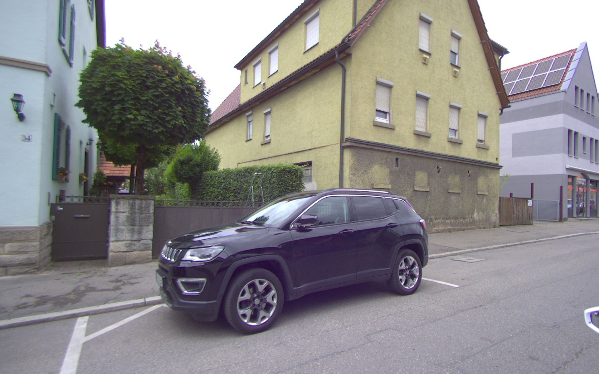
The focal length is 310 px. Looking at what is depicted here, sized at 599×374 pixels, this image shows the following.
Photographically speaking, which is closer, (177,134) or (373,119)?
(177,134)

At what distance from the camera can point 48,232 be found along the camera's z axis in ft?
21.6

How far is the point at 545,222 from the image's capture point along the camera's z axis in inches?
674

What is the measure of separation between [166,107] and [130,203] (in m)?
2.37

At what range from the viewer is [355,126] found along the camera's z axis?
9921 millimetres

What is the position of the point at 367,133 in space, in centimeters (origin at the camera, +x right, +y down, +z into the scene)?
(219, -179, 1023)

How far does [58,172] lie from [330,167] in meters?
7.42

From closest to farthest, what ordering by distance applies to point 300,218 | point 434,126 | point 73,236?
point 300,218 → point 73,236 → point 434,126

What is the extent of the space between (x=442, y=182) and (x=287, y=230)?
10.6m

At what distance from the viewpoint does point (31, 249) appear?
5641 millimetres

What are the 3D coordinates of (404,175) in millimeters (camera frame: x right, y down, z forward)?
(3751, -471, 11249)

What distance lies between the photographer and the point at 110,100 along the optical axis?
6.91 m

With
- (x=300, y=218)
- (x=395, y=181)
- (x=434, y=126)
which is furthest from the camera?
(x=434, y=126)

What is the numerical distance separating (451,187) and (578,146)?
15.7 m

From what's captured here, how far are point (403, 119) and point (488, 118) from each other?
20.1 feet

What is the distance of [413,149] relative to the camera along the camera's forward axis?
11500mm

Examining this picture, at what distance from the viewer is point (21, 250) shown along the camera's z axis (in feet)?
18.2

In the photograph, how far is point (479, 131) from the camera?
46.9ft

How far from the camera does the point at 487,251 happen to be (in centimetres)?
872

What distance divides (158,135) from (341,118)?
5484 mm

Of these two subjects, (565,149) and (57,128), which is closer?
(57,128)

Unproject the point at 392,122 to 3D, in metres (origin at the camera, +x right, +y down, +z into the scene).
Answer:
(3.24, -2.28, 10.91)

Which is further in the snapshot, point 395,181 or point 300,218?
point 395,181
